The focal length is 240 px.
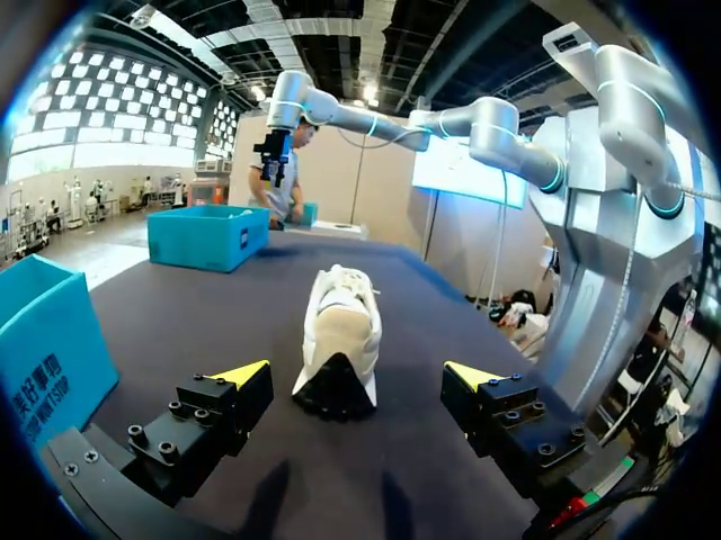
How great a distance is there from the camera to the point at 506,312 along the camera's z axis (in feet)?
7.449

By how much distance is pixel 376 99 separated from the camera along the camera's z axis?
5.229 metres

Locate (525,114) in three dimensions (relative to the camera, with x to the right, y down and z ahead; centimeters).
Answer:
(398.8, -385.8, 364.0)

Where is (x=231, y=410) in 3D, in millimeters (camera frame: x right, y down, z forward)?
(-47, 50, 69)

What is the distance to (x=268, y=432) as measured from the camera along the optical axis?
0.609 ft

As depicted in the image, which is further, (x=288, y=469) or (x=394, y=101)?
(x=394, y=101)

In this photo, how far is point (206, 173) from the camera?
3498 millimetres

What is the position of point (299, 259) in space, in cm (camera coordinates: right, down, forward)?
(-19.2, -5.1, 75.1)

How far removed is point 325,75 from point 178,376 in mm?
6777

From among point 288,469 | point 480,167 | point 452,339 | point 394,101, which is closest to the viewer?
point 288,469

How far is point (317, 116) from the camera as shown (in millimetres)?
607

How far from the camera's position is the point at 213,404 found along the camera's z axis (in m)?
0.062

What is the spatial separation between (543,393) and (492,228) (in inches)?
94.63

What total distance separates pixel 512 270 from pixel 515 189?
1.199 metres

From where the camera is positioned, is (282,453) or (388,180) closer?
(282,453)

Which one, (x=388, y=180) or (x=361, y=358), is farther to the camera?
(x=388, y=180)

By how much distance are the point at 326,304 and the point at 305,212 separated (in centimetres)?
170.7

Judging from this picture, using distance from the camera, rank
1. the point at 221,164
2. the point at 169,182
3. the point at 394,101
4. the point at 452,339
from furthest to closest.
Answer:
the point at 394,101
the point at 169,182
the point at 221,164
the point at 452,339

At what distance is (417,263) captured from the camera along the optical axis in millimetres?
928

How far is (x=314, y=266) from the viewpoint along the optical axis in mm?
711

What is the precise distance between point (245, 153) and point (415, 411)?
3.050 meters

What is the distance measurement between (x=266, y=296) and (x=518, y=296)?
2.703m

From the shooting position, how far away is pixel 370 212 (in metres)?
2.379
